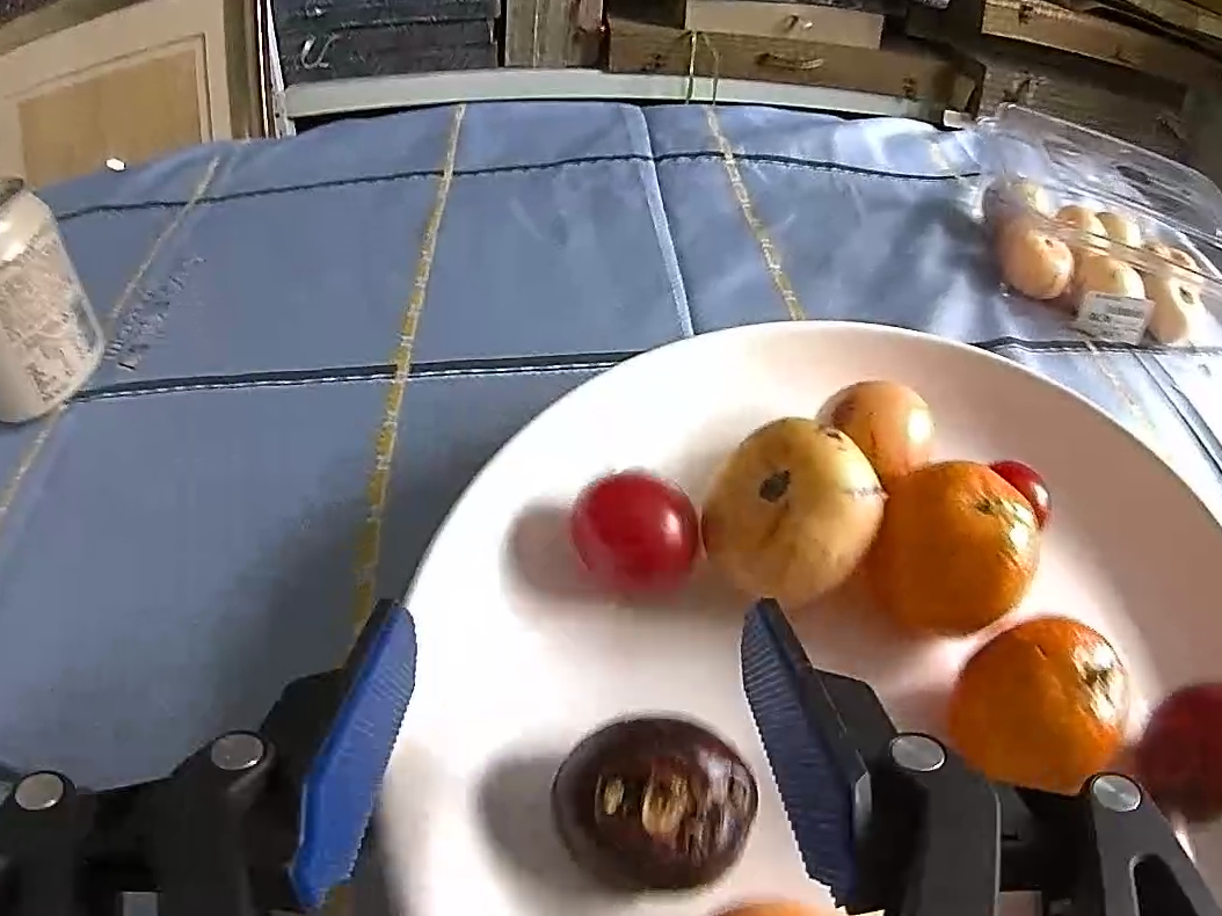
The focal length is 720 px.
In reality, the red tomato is 1.2 inches wide.
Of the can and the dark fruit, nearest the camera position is the dark fruit.
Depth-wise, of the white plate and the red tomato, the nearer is the red tomato.
